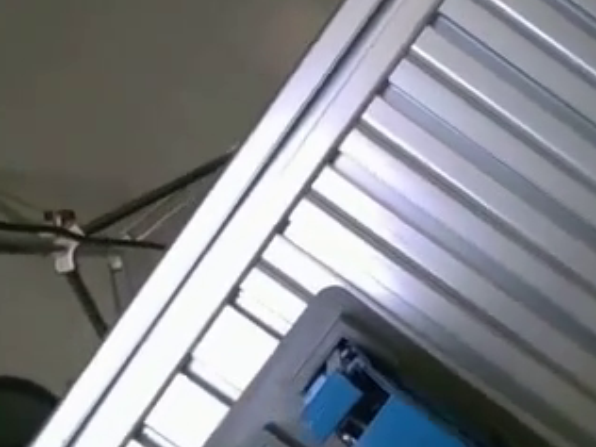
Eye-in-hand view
how far is the point at [38, 353] from the point at [166, 223] in real life
In millimeters, please.
293 millimeters
depth from camera for the point at [38, 353]
In millimeters, please.
1175 millimeters
Is it the point at [180, 85] or the point at [314, 136] that's closer to the camera?
the point at [314, 136]
Please report the distance between the lens and the point at [85, 80]. In millimeters, please.
1210 millimeters
What is the distance between the point at [315, 353] and the point at [180, 85], measured point to point in millimeters?
925 millimeters
Which of the point at [315, 353] and the point at [166, 223] is at the front, depth-wise?
the point at [315, 353]
Distance of the point at [157, 231] relative to the point at [85, 80] in millimeters?
271 millimeters
what is distance of the point at [157, 231] to the camera
In millimeters, please.
1144 millimeters
